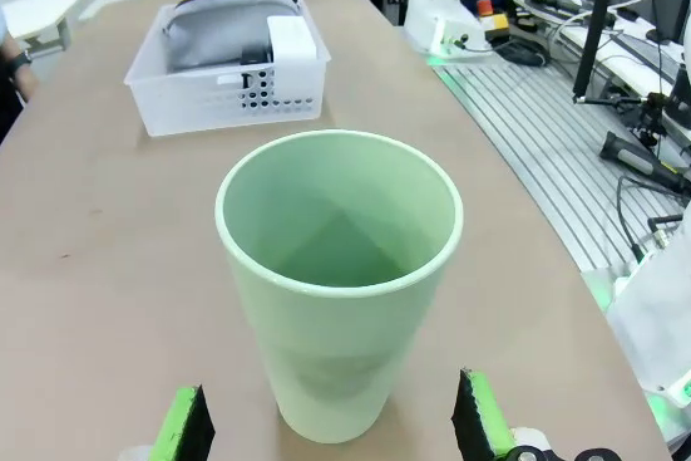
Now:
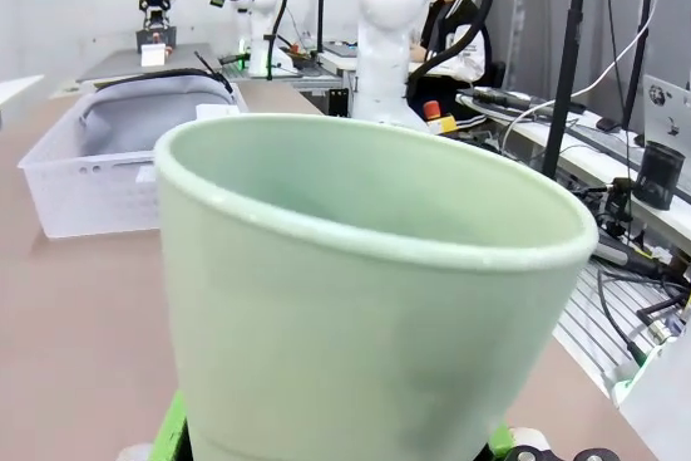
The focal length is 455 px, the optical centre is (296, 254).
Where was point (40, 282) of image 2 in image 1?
[150, 173]
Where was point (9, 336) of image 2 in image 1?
[132, 216]
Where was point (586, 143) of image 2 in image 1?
[630, 54]
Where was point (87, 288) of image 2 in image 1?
[189, 176]
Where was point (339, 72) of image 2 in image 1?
out of view
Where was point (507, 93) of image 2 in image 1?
out of view
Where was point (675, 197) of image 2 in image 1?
out of view
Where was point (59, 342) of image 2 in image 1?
[174, 218]
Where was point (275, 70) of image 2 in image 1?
out of view
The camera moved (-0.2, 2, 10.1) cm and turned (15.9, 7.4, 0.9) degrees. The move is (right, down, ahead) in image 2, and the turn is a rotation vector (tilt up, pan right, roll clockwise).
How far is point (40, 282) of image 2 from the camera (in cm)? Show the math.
Match in image 1: (150, 173)
Lens distortion: too large to triangulate
Depth ≈ 31.7 cm
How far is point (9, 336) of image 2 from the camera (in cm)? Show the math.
Match in image 1: (132, 216)
Lens distortion: too large to triangulate
Depth ≈ 26.2 cm
